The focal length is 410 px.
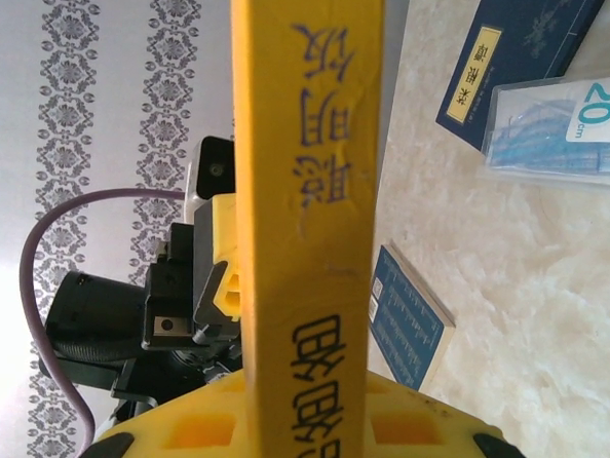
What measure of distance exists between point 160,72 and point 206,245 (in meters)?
0.507

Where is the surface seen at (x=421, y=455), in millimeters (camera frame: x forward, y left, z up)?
(58, -17, -33)

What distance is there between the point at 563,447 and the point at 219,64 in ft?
2.012

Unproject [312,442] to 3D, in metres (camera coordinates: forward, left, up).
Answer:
(0.052, -0.001, -0.028)

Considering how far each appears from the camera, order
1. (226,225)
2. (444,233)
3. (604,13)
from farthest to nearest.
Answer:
(444,233)
(604,13)
(226,225)

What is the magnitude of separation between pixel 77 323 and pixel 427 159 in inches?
16.79

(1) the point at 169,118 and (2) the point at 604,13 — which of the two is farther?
(1) the point at 169,118

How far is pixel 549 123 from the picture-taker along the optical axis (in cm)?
33.1

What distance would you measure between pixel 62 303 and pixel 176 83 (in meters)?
0.445

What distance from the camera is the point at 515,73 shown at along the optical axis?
0.370 metres

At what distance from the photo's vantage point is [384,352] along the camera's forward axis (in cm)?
55.8

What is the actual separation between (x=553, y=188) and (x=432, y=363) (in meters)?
0.228

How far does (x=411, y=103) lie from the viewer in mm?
572

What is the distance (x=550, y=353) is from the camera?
31.4 cm

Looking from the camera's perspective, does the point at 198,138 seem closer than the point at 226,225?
No

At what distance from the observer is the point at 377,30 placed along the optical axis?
4.5 cm

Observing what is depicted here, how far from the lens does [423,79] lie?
0.545 metres

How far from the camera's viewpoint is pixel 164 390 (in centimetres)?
28.3

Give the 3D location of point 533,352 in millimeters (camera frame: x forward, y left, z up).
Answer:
(330, -189, -102)

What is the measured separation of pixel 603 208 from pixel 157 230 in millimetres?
559

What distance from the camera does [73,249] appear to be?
60.0 centimetres

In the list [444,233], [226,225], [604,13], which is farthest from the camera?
[444,233]
